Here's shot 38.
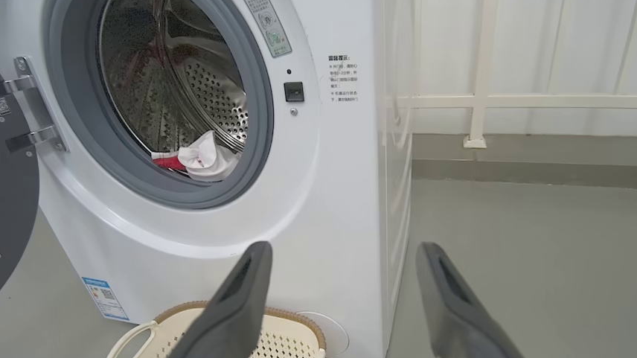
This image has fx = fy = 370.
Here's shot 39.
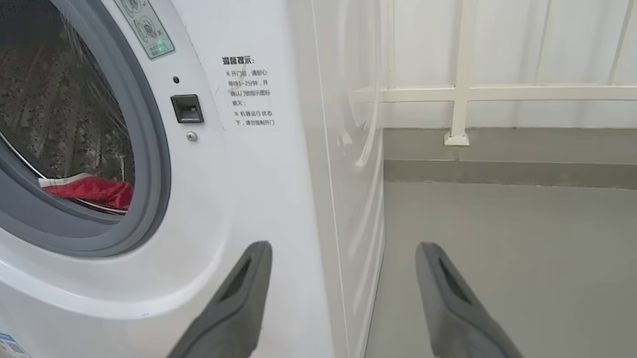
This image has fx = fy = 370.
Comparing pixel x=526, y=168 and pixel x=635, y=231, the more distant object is pixel x=526, y=168.
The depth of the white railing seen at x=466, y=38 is one hundred eight centimetres.
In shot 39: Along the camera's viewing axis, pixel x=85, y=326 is forty-seven centimetres out.
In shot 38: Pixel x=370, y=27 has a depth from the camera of thirty-seven centimetres.
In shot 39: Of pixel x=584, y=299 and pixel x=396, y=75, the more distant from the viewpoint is pixel x=396, y=75.
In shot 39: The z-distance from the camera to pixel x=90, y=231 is forty-five centimetres.
